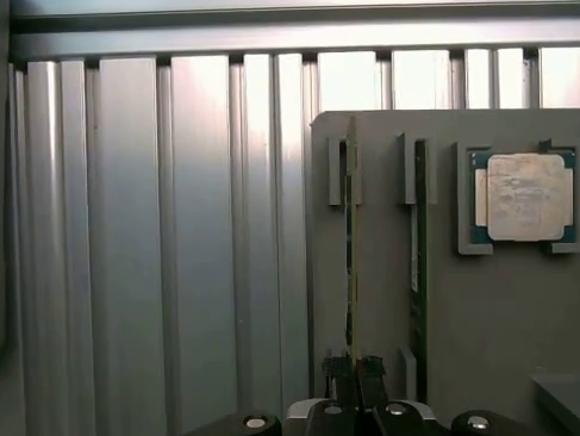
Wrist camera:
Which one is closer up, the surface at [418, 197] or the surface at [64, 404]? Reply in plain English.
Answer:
Between the surface at [418, 197] and the surface at [64, 404], the one that comes first in depth is the surface at [418, 197].
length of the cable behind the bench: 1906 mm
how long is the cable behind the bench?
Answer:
1906 mm
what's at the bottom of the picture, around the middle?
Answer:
it's the black fingers of a robot gripper.
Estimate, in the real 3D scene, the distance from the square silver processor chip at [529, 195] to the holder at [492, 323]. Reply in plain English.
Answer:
The real-world distance between the square silver processor chip at [529, 195] and the holder at [492, 323] is approximately 7 cm.
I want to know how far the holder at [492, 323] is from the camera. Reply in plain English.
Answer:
The holder at [492, 323] lies at roughly 24 cm from the camera.
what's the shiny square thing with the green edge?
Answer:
a computer processor
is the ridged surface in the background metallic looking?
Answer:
yes, it looks metallic
